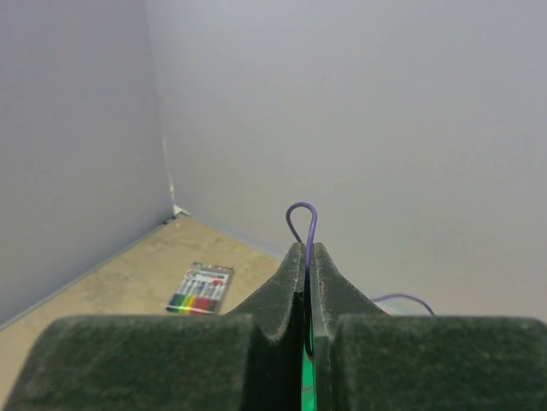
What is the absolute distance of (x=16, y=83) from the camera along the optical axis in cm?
66.2

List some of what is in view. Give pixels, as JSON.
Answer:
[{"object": "thin purple cable", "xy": [314, 221]}]

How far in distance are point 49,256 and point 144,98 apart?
39.6 cm

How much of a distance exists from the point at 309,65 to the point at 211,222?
1.708 feet

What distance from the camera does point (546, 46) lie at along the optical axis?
42.2cm

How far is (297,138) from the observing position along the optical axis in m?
0.716

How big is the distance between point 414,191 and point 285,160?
0.266m

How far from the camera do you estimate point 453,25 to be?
473 mm

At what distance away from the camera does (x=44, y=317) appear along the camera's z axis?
0.757 metres

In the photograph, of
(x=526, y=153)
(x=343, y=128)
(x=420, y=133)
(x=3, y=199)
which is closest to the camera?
(x=526, y=153)

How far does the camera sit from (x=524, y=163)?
1.623ft

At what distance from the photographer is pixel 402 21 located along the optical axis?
50.9cm

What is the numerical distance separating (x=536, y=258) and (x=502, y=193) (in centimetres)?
12.3

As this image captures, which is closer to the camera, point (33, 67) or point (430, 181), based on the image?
point (430, 181)

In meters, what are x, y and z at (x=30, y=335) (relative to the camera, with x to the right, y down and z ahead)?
(-0.447, 0.240, 0.725)

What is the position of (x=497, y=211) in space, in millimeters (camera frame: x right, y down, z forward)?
(352, 9, 549)

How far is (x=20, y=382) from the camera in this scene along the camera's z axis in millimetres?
33

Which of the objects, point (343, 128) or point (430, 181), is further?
point (343, 128)
